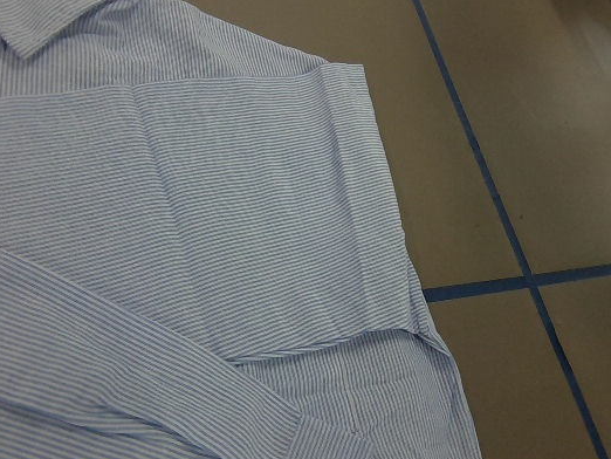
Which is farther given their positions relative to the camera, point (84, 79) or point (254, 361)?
point (84, 79)

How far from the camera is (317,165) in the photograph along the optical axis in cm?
38.7

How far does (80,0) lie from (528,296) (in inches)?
15.01

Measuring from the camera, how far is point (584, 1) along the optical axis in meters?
0.732

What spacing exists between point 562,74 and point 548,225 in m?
0.235

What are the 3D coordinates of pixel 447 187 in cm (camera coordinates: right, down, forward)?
(11.6, -3.4, 43.9)

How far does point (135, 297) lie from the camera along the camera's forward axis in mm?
291

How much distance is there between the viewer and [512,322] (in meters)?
0.402

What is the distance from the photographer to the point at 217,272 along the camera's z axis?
0.316 meters

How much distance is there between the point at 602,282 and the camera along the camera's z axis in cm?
47.0

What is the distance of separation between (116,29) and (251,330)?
222mm

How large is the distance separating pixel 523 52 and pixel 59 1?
473mm

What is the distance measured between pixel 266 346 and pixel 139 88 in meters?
0.183

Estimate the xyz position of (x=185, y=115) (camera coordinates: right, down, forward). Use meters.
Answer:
(-0.078, -0.075, 0.359)

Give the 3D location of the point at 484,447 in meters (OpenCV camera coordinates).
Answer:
(0.113, 0.139, 0.344)

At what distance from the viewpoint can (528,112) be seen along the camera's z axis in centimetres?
54.1

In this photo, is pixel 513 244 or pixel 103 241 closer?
pixel 103 241

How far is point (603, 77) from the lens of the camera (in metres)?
0.652

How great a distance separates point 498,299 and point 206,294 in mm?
224

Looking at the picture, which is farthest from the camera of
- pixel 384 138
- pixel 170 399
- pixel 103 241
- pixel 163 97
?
pixel 384 138

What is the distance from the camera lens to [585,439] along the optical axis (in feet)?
1.253

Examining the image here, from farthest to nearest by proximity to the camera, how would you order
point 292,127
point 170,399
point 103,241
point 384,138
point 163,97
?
point 384,138 > point 292,127 > point 163,97 > point 103,241 > point 170,399

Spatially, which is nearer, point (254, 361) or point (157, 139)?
point (254, 361)
